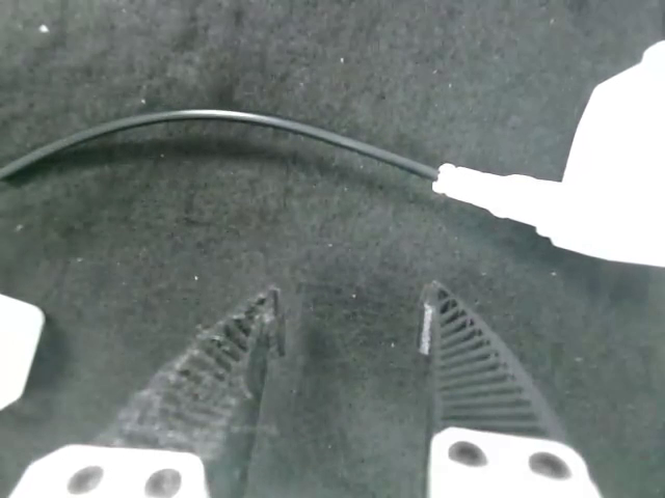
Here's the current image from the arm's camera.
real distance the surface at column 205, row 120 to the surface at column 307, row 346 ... 72 mm
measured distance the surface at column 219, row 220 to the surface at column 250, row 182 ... 14 mm
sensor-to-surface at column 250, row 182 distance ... 137 mm
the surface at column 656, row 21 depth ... 136 mm
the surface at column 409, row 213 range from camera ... 138 mm
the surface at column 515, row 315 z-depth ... 138 mm
